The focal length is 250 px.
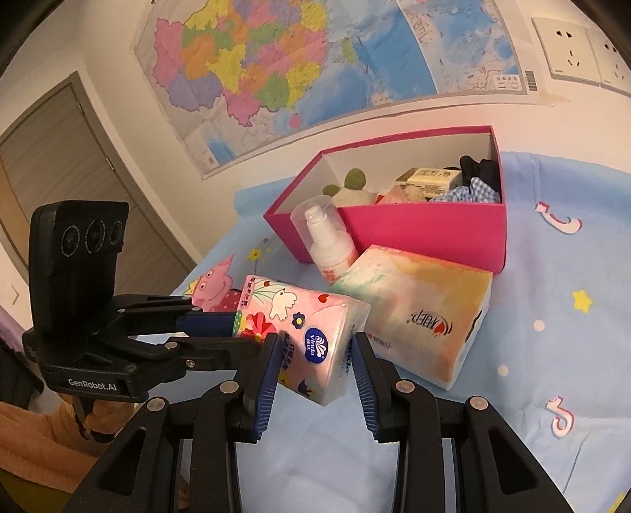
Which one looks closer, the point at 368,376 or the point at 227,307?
the point at 368,376

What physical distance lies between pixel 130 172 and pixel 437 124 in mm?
1516

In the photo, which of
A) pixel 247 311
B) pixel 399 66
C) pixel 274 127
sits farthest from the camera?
pixel 274 127

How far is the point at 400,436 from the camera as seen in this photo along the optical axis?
0.196 ft

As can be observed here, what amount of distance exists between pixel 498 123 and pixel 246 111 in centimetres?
49.1

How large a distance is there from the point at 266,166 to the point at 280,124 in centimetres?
14.0

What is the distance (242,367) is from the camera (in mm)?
88

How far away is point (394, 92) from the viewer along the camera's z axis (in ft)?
0.992

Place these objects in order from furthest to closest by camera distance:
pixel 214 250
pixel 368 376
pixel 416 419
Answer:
pixel 214 250 → pixel 368 376 → pixel 416 419

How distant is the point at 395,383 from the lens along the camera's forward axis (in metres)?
0.075

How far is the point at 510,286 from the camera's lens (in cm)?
18.6

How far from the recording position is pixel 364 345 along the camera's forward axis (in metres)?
0.101

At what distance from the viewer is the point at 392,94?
0.307 meters

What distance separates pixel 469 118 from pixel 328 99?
232 mm

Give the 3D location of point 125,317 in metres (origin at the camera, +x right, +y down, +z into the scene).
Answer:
(-0.137, 0.040, 0.138)

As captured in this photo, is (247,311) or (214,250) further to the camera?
(214,250)

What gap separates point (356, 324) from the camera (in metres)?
0.115

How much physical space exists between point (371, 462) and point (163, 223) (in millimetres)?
1545

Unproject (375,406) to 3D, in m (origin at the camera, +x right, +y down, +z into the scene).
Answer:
(0.019, 0.047, 0.068)

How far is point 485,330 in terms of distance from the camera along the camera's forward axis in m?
0.171

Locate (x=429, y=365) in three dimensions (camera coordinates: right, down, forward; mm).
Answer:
(73, 68, 136)

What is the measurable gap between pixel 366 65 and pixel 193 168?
2.358 ft

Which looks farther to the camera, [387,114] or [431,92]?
[387,114]
